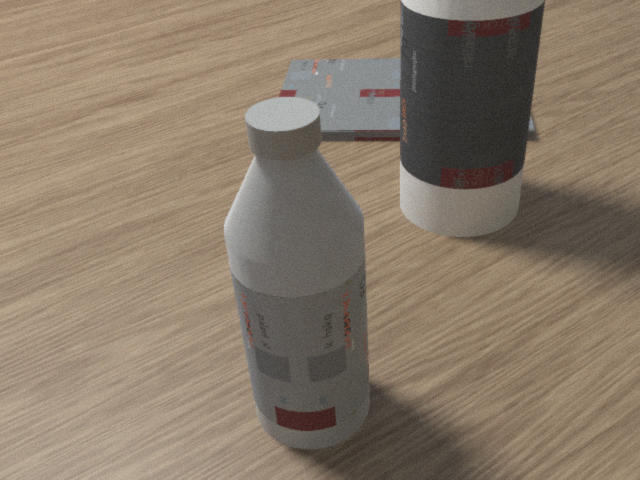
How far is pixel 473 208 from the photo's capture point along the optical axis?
0.481m

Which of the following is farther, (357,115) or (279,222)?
(357,115)

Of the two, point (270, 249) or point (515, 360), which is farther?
point (515, 360)

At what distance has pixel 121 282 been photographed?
1.573 feet

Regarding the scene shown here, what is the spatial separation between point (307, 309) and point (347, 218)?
4.3 centimetres

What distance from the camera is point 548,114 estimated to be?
0.632m

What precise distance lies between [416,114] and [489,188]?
0.233 ft

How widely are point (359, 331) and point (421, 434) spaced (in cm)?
7.4

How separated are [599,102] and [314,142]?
45.6cm

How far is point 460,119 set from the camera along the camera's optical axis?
0.442 m

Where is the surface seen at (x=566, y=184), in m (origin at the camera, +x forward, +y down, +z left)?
(0.540, -0.043, -0.190)

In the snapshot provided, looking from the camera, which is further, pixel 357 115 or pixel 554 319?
pixel 357 115

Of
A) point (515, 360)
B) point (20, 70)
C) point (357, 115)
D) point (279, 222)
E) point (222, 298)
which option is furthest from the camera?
point (20, 70)

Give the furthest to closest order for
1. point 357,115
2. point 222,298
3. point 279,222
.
point 357,115
point 222,298
point 279,222

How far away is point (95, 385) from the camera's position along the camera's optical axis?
40.5cm

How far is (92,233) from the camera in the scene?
52.8 centimetres

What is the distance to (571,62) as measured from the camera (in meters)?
0.718

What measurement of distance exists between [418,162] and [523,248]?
3.67 inches

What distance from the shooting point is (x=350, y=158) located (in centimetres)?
59.2

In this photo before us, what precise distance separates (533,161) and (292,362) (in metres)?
0.332

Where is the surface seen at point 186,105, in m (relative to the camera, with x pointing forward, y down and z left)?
(0.695, -0.133, 0.132)

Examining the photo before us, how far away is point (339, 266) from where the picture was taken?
29.7cm

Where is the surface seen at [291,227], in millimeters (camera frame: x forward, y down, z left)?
(285, -5, 12)
